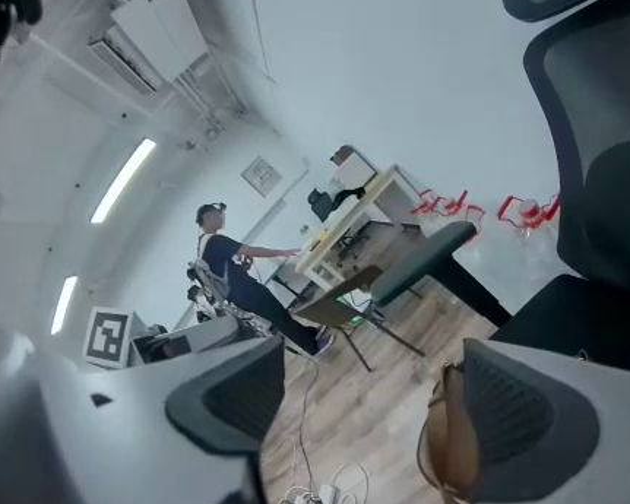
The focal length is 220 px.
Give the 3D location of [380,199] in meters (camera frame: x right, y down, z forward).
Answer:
(0.685, -0.561, 2.213)

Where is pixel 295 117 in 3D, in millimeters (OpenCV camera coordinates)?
(-257, -1415, 2145)

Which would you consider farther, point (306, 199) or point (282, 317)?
point (306, 199)

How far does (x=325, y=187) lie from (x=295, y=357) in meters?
2.592

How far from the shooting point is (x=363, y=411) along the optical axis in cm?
113.2

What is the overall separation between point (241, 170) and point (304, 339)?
2.924 meters

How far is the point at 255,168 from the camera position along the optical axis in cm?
364.9

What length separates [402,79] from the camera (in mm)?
685

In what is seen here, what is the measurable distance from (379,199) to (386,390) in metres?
1.817

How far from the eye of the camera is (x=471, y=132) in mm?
617

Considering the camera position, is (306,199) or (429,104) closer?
(429,104)

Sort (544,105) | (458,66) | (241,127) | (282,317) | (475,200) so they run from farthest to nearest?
(241,127), (282,317), (475,200), (458,66), (544,105)

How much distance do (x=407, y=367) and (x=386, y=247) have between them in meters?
1.642

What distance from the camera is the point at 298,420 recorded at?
5.188 ft

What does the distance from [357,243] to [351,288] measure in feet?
8.684

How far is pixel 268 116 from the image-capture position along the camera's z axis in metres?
2.989

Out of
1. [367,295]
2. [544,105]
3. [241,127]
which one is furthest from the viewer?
[241,127]

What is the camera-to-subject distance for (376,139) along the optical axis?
1270 millimetres

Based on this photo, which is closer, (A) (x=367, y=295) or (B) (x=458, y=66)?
(B) (x=458, y=66)

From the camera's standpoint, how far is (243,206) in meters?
3.753

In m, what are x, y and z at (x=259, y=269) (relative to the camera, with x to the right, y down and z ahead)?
(-0.916, 0.290, 3.708)

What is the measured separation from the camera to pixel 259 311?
1902mm

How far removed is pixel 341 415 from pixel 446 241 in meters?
1.391
